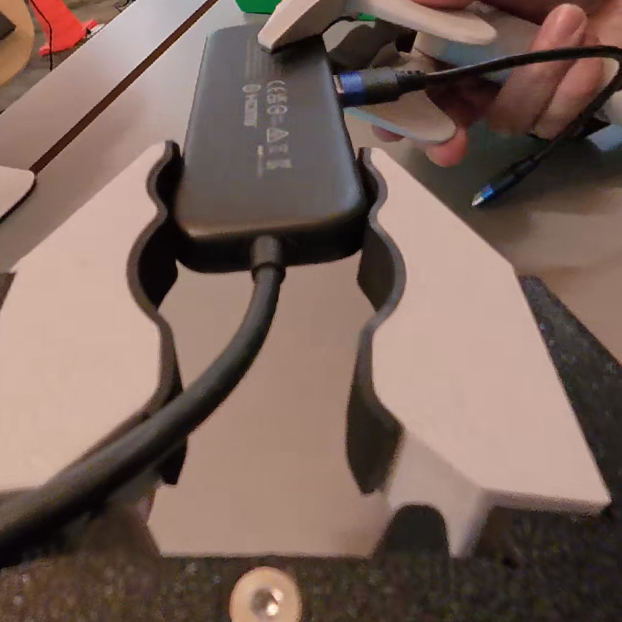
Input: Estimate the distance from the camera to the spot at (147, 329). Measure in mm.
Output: 83 millimetres.
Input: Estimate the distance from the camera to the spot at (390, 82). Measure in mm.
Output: 173 millimetres.
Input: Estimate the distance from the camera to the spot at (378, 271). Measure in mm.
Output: 104 millimetres.
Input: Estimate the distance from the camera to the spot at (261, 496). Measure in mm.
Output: 208 millimetres.
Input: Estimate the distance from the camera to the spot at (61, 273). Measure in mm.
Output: 91 millimetres.
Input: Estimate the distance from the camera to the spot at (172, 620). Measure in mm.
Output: 54 millimetres.
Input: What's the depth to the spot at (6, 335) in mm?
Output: 81 millimetres.
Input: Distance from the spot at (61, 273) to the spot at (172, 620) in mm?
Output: 57 millimetres.
